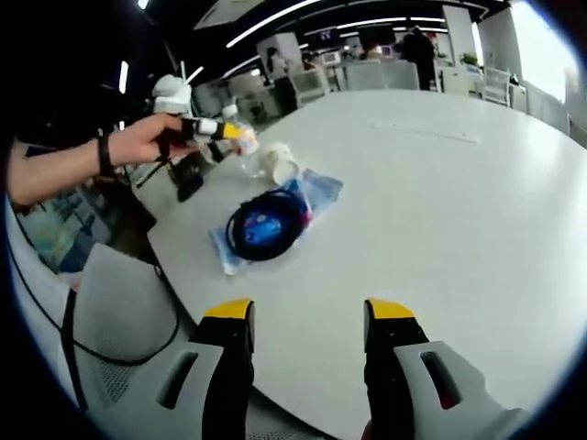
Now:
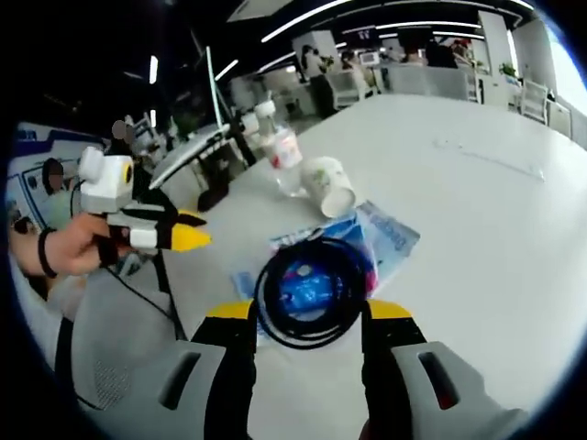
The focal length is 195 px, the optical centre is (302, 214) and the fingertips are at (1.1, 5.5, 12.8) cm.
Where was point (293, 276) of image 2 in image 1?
[254, 223]
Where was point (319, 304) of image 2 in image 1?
[272, 236]
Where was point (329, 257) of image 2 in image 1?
[277, 204]
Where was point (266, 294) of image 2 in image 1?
[234, 236]
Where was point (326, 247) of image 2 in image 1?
[274, 197]
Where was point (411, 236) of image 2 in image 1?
[336, 184]
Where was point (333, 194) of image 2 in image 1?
[280, 166]
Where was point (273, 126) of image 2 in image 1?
[236, 123]
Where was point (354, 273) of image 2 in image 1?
[295, 213]
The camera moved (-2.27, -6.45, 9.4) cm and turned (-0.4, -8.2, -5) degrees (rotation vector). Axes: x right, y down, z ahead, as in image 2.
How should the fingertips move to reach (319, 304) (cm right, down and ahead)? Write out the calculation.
Match in image 1: (272, 236)
Lens distortion: too large to triangulate
Estimated depth ≈ 18.2 cm
Right of the camera ≈ 1.7 cm
Down from the camera ≈ 9.1 cm
Offset = (right, down, depth) − fingertips = (1.7, 9.1, 18.2) − (1.1, 5.5, 12.8) = (0.6, 3.6, 5.4) cm
Between the fingers? no
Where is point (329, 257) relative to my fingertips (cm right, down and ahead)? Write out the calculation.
Match in image 1: (277, 204)
Lens distortion: small
With the camera's turn undone = (277, 204) rotated by (0.4, 8.2, 5) degrees = (306, 202)
Parallax in y = 202 − 257 = -55 px
Pixels from centre = 202 − 214 = -12 px
Depth = (focal length × move down − pixels from centre × move ahead) / parallax = (195 × (-6.45) − (-12) × 9.4) / (-55) = (-1257.75 − (-112.8)) / (-55) = -1144.95 / (-55) = 20.8 cm
Right of the camera = (x − centre x) × depth / focal length = (329 − 302) × 20.8 / 195 = 2.9 cm
Down from the camera = (y − centre y) × depth / focal length = (257 − 214) × 20.8 / 195 = 4.6 cm
Offset = (right, down, depth) − fingertips = (2.9, 4.6, 20.8) − (1.1, 5.5, 12.8) = (1.8, -0.9, 8.0) cm
Between the fingers? no
